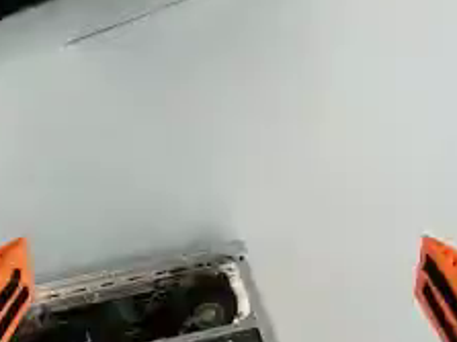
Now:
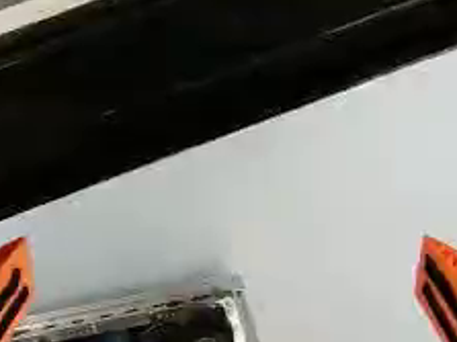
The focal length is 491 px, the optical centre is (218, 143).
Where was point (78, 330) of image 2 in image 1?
[81, 299]
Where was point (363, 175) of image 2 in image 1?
[365, 137]
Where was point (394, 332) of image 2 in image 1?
[398, 296]
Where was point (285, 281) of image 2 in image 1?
[288, 247]
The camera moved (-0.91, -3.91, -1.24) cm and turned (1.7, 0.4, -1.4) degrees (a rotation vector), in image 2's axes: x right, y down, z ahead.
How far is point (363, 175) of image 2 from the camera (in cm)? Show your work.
Match in image 1: (365, 137)
Lens distortion: small
With the camera's turn undone = (365, 137) rotated by (-1.7, -0.4, 1.4) degrees = (361, 155)
Parallax in y = 155 − 175 = -20 px
Pixels from centre = 155 − 143 = 12 px
Depth = (focal length × move down − pixels from centre × move ahead) / parallax = (491 × (-3.91) − 12 × (-1.24)) / (-20) = (-1919.81 − (-14.88)) / (-20) = -1904.93 / (-20) = 95.2 cm
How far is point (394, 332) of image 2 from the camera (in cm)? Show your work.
Match in image 1: (398, 296)
Lens distortion: small
With the camera's turn undone = (398, 296) rotated by (-1.7, -0.4, 1.4) degrees = (392, 316)
Parallax in y = 316 − 332 = -16 px
Pixels from centre = 316 − 143 = 173 px
Depth = (focal length × move down − pixels from centre × move ahead) / parallax = (491 × (-3.91) − 173 × (-1.24)) / (-16) = (-1919.81 − (-214.52)) / (-16) = -1705.29 / (-16) = 106.6 cm
